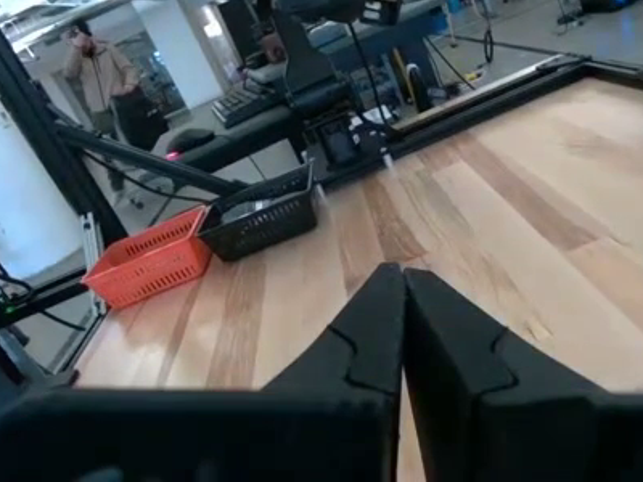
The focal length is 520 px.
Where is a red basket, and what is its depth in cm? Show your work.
Pixel: (153, 259)
Endpoints: (91, 289), (200, 241)
Size in pixels = sqrt((200 - 91)**2 + (289 - 241)**2) = 119 px
Actual size ~ 14.7 cm
Distance from the camera = focal length * actual size / size in pixels = 520 * 14.7 / 119 = 64.2 cm
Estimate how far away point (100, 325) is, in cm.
63.7
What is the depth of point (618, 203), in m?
0.43
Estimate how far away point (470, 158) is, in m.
0.66
